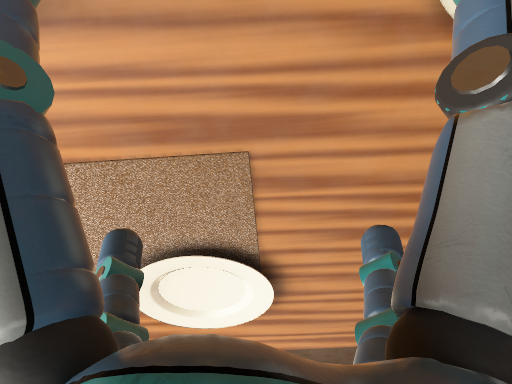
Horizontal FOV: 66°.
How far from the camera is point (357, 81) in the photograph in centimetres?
44.0

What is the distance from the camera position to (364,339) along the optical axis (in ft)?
0.371

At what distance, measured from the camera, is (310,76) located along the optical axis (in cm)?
43.5

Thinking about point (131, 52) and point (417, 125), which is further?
point (417, 125)

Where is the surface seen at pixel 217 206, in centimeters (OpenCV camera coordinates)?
(-5.6, 2.1, 57.3)

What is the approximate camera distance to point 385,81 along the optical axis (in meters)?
0.441

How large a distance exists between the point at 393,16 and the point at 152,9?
0.236 meters

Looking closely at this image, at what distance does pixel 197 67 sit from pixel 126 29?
0.257 ft

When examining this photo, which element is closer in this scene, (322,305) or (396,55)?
(396,55)

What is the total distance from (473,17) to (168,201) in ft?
1.718

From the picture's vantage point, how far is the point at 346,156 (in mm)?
516

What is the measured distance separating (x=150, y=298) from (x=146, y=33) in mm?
484

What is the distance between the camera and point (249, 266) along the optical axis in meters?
0.644

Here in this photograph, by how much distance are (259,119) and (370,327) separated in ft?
1.246

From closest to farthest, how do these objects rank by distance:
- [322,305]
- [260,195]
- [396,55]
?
1. [396,55]
2. [260,195]
3. [322,305]

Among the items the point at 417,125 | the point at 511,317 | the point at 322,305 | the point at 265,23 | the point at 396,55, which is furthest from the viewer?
the point at 322,305

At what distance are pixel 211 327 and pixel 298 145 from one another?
47.4 cm

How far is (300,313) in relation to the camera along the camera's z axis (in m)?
0.804

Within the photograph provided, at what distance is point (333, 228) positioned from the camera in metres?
0.618

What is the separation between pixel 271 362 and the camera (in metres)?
0.036

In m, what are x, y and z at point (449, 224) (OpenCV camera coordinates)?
(0.025, 0.004, 0.050)

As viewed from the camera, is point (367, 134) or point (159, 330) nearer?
point (367, 134)

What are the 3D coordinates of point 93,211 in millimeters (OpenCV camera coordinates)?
(-236, 28, 576)
